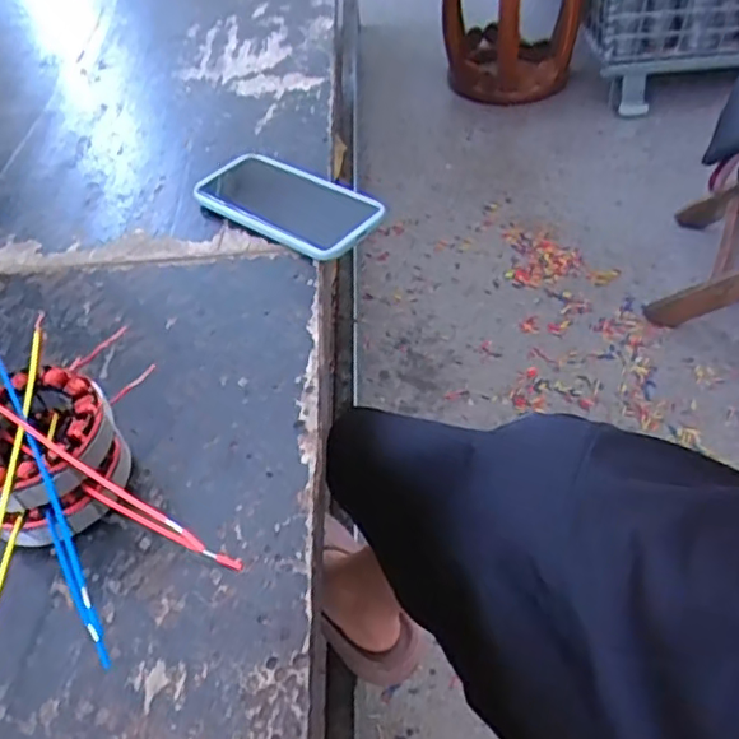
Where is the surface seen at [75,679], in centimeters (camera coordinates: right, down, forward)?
(-14.9, 15.7, 36.2)

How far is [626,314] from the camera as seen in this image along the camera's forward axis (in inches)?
48.97

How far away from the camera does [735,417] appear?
110.1 cm

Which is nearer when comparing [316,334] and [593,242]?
[316,334]

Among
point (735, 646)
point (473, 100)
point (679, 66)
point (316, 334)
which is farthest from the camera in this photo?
point (473, 100)

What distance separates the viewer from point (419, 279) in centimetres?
136.5

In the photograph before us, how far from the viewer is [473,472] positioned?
423 millimetres

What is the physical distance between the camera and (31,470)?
1.241 ft

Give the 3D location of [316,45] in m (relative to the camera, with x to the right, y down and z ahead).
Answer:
(-0.063, -0.388, 0.853)

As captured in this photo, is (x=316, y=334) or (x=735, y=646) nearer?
(x=735, y=646)

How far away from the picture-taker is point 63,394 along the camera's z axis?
417mm

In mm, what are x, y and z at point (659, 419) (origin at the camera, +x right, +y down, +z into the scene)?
(450, 78, 1108)

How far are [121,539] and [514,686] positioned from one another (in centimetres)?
28.0

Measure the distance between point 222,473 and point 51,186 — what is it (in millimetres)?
416

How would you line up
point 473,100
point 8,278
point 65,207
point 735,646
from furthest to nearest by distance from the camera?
point 473,100
point 65,207
point 8,278
point 735,646

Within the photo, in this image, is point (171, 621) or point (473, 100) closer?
point (171, 621)

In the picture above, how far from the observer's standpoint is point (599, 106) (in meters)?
1.633

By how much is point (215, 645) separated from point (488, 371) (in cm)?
88.5

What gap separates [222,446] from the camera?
1.496 ft

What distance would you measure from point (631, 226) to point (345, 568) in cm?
102.6

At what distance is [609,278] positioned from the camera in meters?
1.296

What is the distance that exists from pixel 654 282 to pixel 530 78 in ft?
2.318

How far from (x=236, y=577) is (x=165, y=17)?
0.883 metres
